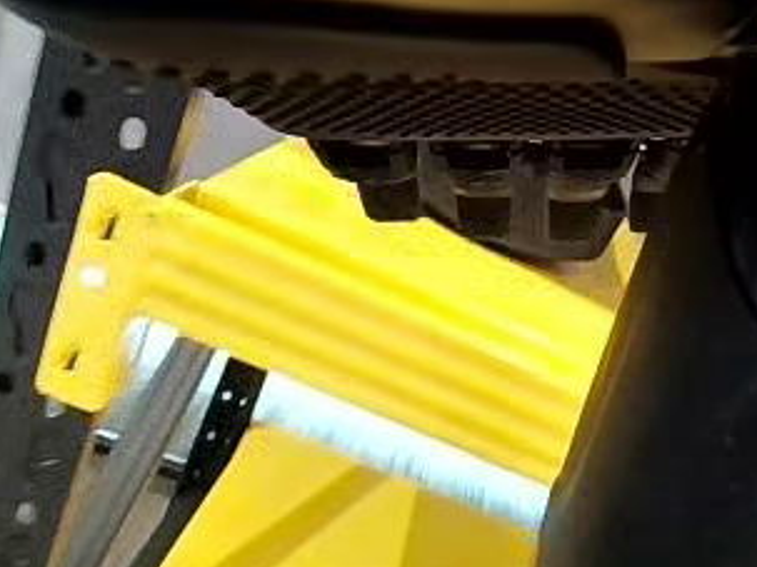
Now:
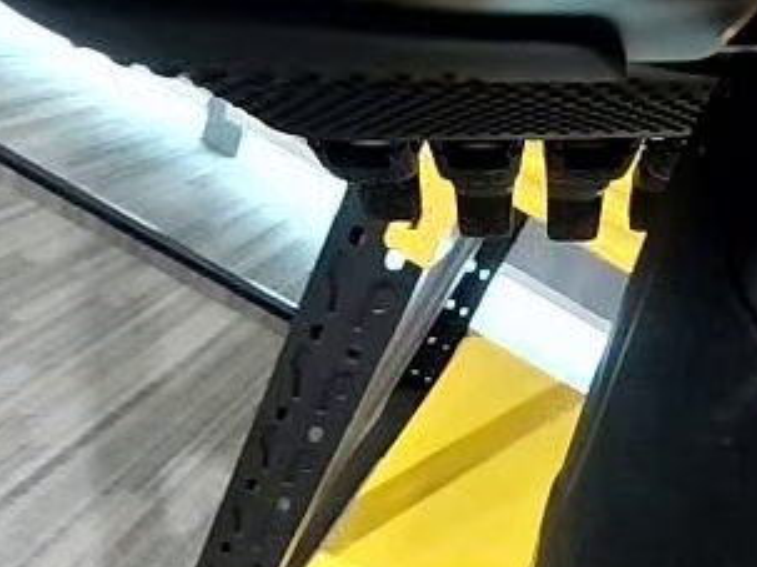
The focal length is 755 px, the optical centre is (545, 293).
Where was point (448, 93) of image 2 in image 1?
on the gripper
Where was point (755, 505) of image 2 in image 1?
on the gripper
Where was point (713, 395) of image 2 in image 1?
on the gripper
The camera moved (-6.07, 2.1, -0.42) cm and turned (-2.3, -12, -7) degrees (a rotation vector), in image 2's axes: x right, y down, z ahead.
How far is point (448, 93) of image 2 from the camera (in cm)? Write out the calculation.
In image 1: it moves with the camera, so can't triangulate
Depth ≈ 7.4 cm
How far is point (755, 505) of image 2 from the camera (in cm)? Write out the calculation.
In image 1: it moves with the camera, so can't triangulate
Depth ≈ 6.4 cm
